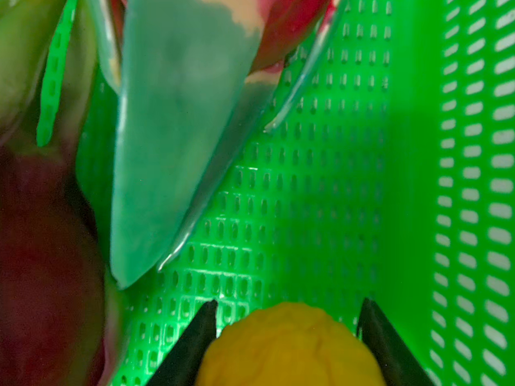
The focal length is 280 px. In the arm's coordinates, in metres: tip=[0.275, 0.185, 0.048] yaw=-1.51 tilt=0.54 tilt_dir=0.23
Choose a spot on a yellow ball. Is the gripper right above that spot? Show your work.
Yellow ball: pixel (287, 357)
Going straight down, the gripper lands at: (287, 315)
Gap right in the picture: about 0.003 m
Gap up in the picture: about 0.004 m
Picture right, in the arm's axes = (cos(yaw), sin(yaw)) = (cos(-1.51), sin(-1.51)) = (0.061, -0.998)
Picture up, in the arm's axes = (-sin(yaw), cos(yaw)) = (0.998, 0.061)
Move = gap right * picture right + gap up * picture up = 0.003 * (0.061, -0.998) + 0.004 * (0.998, 0.061) = (0.004, -0.003) m
Target = tip + move = (0.275, 0.185) + (0.004, -0.003) = (0.279, 0.182) m
Length of the move = sqrt(0.004^2 + (-0.003)^2) = 0.005 m
Lined up (within 0.02 m)? 0.005 < 0.02, so yes
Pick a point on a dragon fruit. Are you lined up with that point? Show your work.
Dragon fruit: pixel (11, 326)
Going straight down, the gripper lands at: (287, 315)
Gap right in the picture: about -0.068 m
Gap up in the picture: about 0.008 m, ignoring height (the point only appears below the landing spot because of the viewpoint)
Picture right, in the arm's axes = (cos(yaw), sin(yaw)) = (cos(-1.51), sin(-1.51)) = (0.061, -0.998)
Picture up, in the arm's axes = (-sin(yaw), cos(yaw)) = (0.998, 0.061)
Move = gap right * picture right + gap up * picture up = -0.068 * (0.061, -0.998) + 0.008 * (0.998, 0.061) = (0.004, 0.068) m
Target = tip + move = (0.275, 0.185) + (0.004, 0.068) = (0.279, 0.253) m
Length of the move = sqrt(0.004^2 + 0.068^2) = 0.068 m
Lined up (within 0.02 m)? 0.068 >= 0.02, so no
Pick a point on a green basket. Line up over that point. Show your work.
Green basket: pixel (464, 185)
Going straight down, the gripper lands at: (287, 315)
Gap right in the picture: about 0.065 m
Gap up in the picture: about 0.040 m
Picture right, in the arm's axes = (cos(yaw), sin(yaw)) = (cos(-1.51), sin(-1.51)) = (0.061, -0.998)
Picture up, in the arm's axes = (-sin(yaw), cos(yaw)) = (0.998, 0.061)
Move = gap right * picture right + gap up * picture up = 0.065 * (0.061, -0.998) + 0.040 * (0.998, 0.061) = (0.044, -0.062) m
Target = tip + move = (0.275, 0.185) + (0.044, -0.062) = (0.319, 0.123) m
Length of the move = sqrt(0.044^2 + (-0.062)^2) = 0.076 m
Lined up before moving (within 0.02 m)? 0.076 >= 0.02, so no
